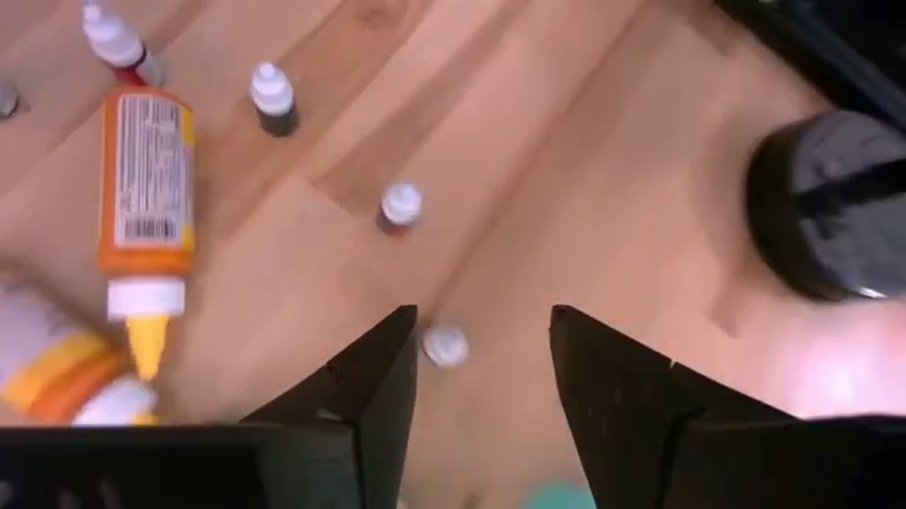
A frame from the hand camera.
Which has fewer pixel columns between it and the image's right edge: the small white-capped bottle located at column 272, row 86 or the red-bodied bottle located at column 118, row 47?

the small white-capped bottle

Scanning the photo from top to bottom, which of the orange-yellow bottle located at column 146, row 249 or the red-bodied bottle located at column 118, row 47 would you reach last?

the orange-yellow bottle

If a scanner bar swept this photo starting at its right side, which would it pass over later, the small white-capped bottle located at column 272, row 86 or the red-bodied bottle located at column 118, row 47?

the red-bodied bottle

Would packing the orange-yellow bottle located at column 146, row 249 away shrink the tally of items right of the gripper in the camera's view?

no

